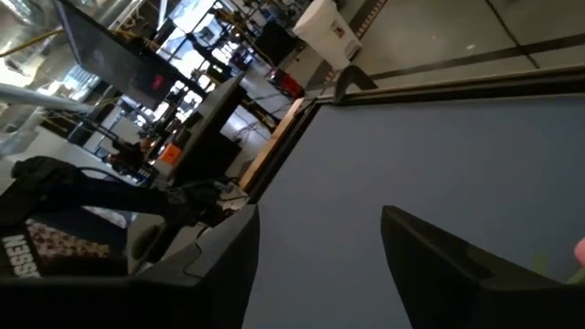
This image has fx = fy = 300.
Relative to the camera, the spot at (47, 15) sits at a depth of 3.58 meters.
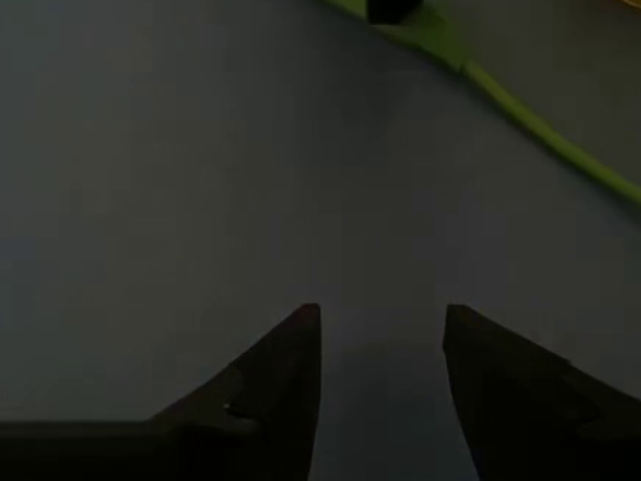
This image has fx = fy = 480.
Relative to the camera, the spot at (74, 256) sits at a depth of 0.14 meters.
